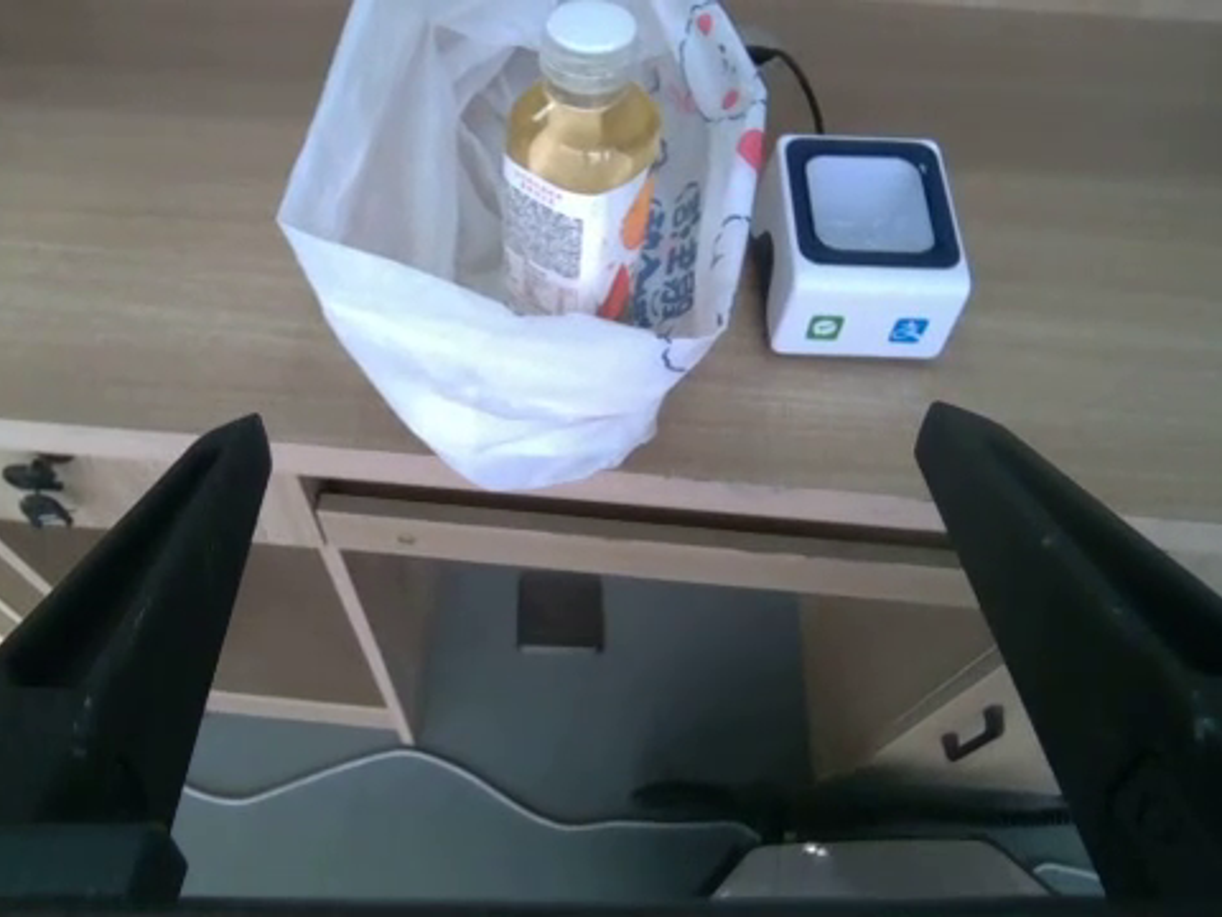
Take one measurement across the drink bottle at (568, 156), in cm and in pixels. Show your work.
True size ≈ 6.7 cm
Edges: (506, 152), (658, 164)
Size in pixels = √((658 − 506)² + (164 − 152)²) = 152 px
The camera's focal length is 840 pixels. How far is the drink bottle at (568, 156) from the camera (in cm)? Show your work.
Distance from the camera = focal length × true size ÷ size in pixels = 840 × 6.7 ÷ 152 = 37.0 cm
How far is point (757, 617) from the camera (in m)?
1.15
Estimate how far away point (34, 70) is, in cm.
61.5
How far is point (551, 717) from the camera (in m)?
1.07
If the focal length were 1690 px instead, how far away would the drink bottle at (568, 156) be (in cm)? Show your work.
Distance from the camera = focal length × true size ÷ size in pixels = 1690 × 6.7 ÷ 152 = 74.5 cm
